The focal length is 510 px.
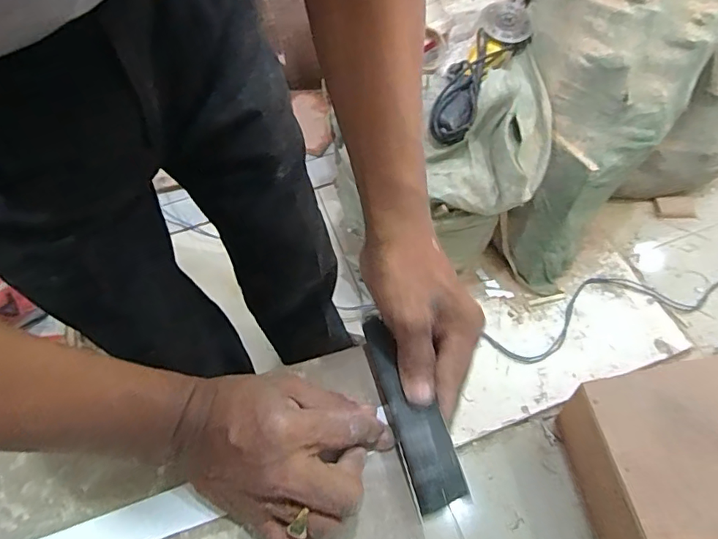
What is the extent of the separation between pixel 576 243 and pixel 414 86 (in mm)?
878

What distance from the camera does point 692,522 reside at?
0.677 meters

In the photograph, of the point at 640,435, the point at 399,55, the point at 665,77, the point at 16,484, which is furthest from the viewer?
the point at 665,77

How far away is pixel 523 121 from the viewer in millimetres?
888

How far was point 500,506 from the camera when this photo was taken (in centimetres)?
90.1

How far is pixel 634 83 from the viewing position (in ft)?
2.729

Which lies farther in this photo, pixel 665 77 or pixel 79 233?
pixel 665 77

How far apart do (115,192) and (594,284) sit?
980 mm

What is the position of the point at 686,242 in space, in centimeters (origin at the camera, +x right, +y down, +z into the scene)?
(75.6, -6.2, 116.5)

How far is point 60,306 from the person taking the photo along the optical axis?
1.564ft

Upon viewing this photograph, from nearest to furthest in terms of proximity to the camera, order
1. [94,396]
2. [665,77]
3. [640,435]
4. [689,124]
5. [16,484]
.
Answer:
1. [94,396]
2. [16,484]
3. [640,435]
4. [665,77]
5. [689,124]

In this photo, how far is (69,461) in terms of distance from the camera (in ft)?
1.215

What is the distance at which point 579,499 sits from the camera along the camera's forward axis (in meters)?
0.903

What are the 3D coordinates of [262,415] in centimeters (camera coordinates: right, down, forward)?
(-5.8, 8.8, 30.3)

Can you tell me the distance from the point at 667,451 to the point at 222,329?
67.0cm

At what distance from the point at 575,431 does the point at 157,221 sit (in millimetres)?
769

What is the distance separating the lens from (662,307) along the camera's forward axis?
1067 millimetres

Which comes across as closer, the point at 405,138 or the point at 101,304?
the point at 405,138

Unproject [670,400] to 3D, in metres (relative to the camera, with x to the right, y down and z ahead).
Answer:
(0.470, 0.198, 0.764)

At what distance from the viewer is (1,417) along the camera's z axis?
0.859 ft

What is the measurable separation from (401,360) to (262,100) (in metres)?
0.306

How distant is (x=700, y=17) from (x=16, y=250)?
985 mm

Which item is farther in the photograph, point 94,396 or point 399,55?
point 399,55
